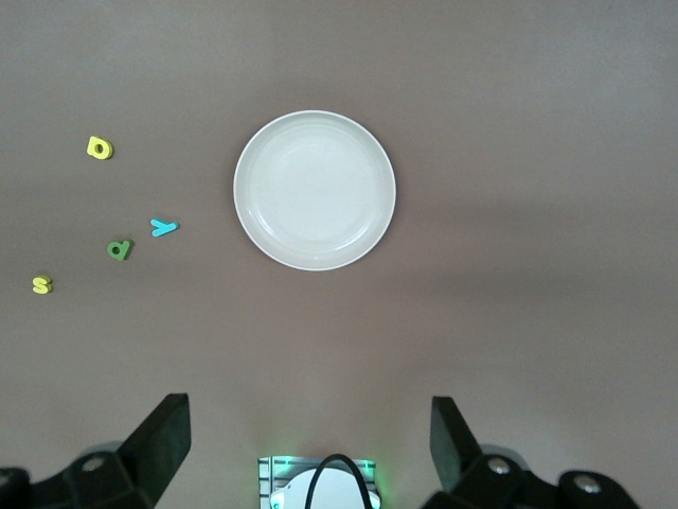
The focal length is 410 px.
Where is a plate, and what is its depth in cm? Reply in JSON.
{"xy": [314, 182], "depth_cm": 51.6}
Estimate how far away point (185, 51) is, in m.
0.467
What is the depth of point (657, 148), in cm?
50.4
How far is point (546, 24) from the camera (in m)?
0.458
